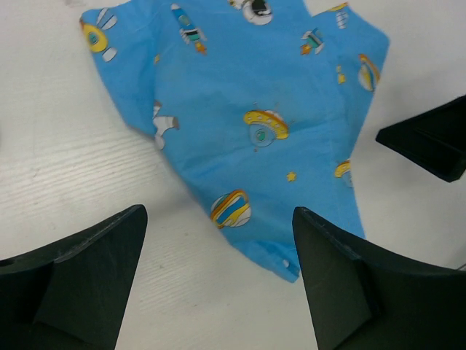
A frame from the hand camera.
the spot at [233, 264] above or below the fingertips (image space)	below
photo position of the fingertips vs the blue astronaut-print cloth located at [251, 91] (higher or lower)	lower
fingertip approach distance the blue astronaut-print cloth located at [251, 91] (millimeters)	192
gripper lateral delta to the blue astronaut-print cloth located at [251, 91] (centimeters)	right 2.8
